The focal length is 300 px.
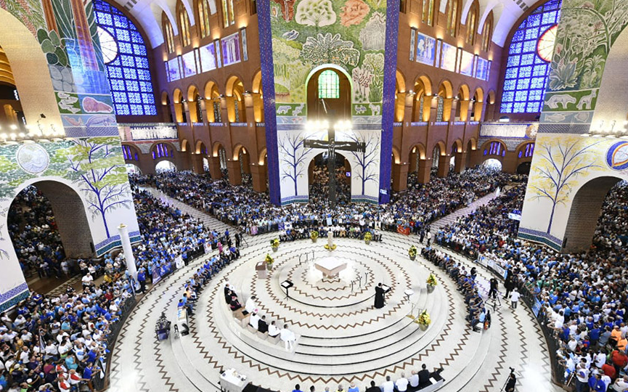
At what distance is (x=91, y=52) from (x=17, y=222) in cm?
1274

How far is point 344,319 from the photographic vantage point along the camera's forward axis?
35.4 ft

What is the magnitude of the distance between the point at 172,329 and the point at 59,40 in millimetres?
13541

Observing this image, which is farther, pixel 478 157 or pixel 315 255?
pixel 478 157

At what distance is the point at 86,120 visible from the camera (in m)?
15.3

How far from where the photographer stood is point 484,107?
115 ft

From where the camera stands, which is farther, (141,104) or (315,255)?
(141,104)

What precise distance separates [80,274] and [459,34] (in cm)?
3337

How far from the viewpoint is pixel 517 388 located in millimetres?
8057

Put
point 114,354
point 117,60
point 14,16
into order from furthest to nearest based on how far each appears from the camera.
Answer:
point 117,60 → point 14,16 → point 114,354

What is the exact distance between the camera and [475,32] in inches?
1133

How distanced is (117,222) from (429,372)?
16649 mm

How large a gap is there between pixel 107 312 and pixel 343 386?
9092 mm

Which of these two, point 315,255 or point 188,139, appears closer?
point 315,255

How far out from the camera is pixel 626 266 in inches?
478

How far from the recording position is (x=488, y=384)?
826cm

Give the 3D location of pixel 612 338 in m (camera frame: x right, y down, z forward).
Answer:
(9.49, 4.53, 8.79)

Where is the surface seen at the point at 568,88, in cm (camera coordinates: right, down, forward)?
(1232, -521, 1380)

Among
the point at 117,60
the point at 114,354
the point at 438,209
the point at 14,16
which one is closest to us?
the point at 114,354

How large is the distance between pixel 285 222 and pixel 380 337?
1163 centimetres

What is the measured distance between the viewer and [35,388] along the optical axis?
8.63 m

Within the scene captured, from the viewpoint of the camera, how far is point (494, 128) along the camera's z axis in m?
34.0

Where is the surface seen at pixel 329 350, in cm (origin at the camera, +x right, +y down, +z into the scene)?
(55, 503, 954)
